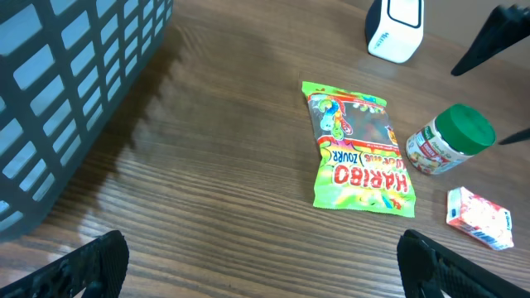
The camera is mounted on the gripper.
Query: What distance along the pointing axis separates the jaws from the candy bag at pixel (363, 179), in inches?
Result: 7.8
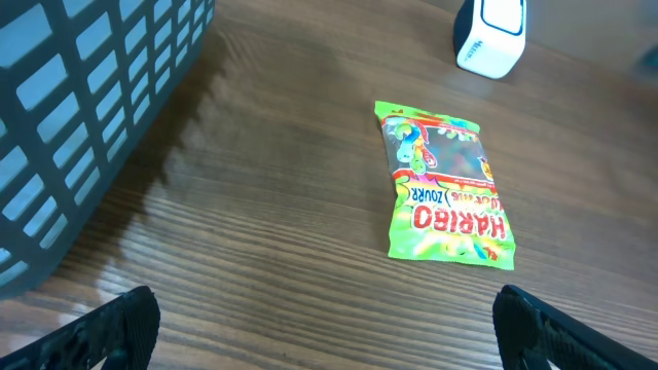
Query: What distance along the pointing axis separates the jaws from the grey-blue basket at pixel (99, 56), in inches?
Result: 4.5
